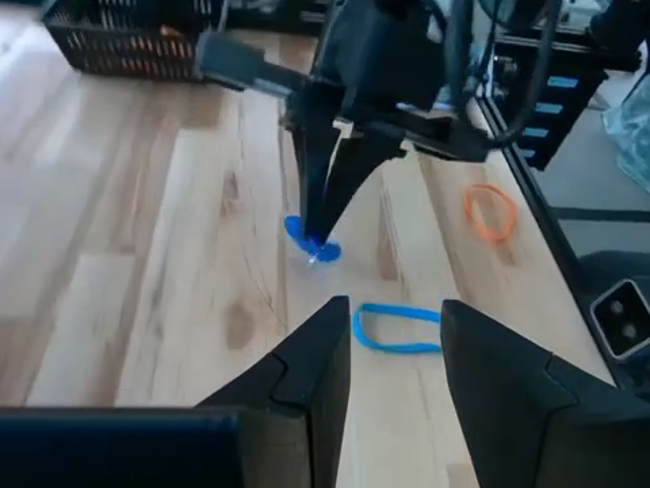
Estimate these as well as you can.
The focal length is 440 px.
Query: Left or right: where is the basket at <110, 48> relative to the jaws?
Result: Left.
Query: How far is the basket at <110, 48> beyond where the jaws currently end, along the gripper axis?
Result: Approximately 0.346 meters.
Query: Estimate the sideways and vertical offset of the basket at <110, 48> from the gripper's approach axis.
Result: Left 0.239 meters, up 0.092 meters.
